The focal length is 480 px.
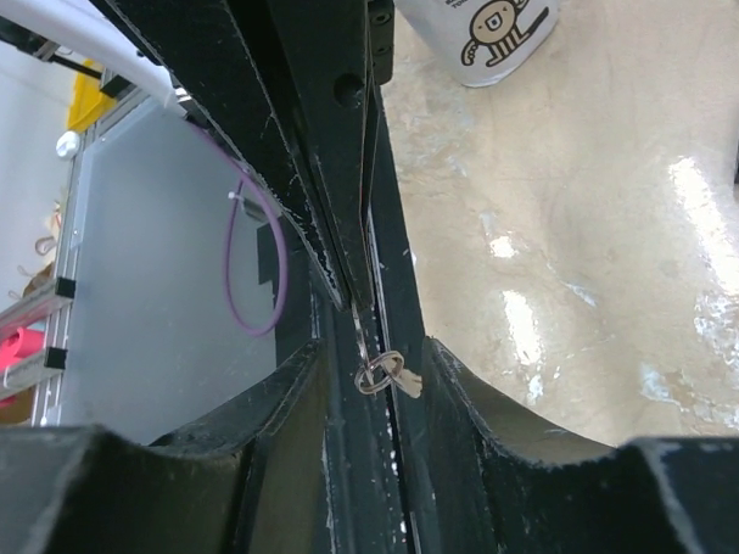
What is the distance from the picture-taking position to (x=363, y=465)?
1.202 ft

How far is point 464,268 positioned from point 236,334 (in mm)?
248

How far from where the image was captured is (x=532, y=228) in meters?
0.350

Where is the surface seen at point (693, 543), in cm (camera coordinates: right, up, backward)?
(2.0, -1.6, -2.8)

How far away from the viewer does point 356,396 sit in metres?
0.387

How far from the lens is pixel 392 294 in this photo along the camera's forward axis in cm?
40.2

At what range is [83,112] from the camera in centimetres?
266.0

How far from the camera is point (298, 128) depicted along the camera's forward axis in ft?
0.419

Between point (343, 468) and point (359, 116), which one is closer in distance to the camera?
point (359, 116)

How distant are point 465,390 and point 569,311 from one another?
0.821 feet

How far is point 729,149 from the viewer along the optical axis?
291 mm

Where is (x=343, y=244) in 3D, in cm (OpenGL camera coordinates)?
(-0.8, 1.0, -15.1)

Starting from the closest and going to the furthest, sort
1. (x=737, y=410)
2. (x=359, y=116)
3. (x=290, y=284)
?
1. (x=359, y=116)
2. (x=737, y=410)
3. (x=290, y=284)

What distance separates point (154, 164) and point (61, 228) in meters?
0.255

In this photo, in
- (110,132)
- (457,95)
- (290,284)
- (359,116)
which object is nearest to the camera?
(359,116)

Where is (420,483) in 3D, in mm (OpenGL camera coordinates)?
(37, -149, -341)

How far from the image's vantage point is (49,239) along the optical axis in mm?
2427

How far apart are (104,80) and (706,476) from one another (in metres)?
1.230

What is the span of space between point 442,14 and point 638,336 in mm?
258

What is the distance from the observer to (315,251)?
0.500 feet

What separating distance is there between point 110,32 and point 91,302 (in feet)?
1.504

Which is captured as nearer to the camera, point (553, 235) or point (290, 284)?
point (553, 235)

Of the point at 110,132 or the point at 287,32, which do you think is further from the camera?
the point at 110,132
